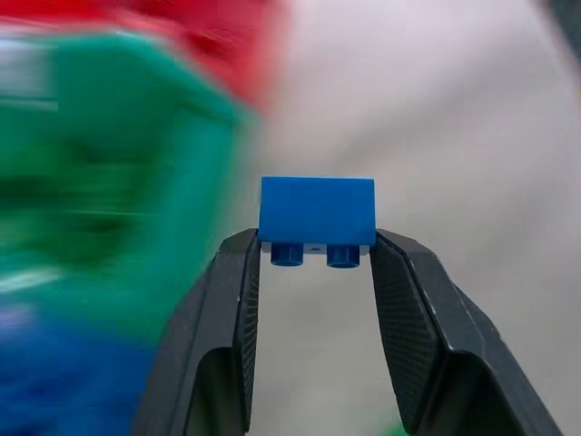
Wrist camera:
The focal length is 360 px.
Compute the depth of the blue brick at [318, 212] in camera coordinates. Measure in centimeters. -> about 9.4 cm
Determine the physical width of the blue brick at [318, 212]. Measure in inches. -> about 0.8 in
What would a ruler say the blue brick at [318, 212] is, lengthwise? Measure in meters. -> about 0.030 m
